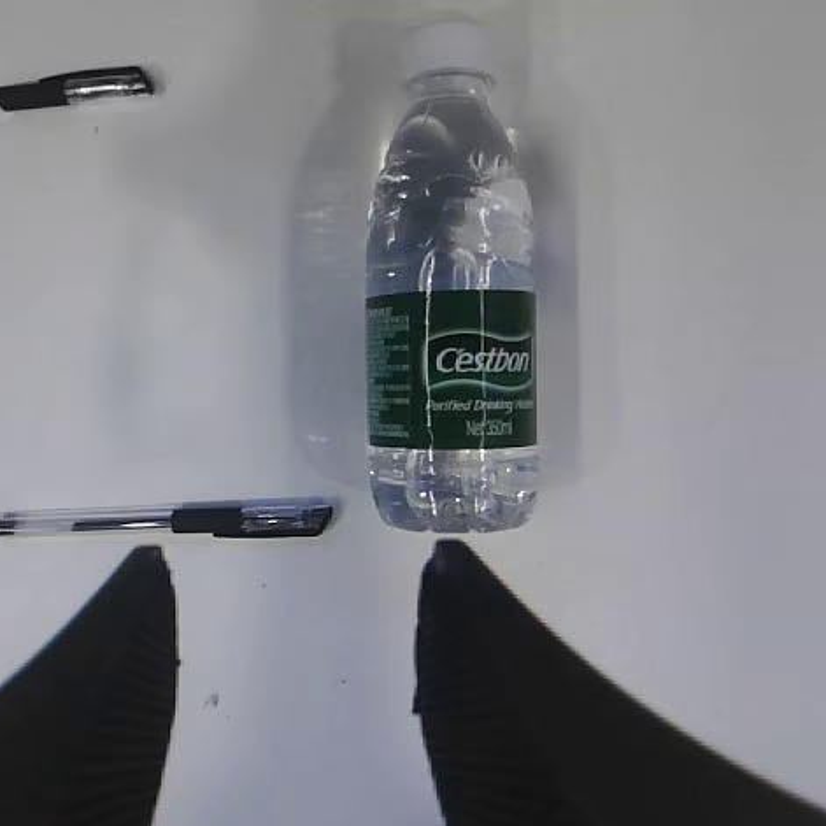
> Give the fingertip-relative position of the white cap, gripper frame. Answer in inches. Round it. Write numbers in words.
Two inches to the right; two inches up; nine inches forward.
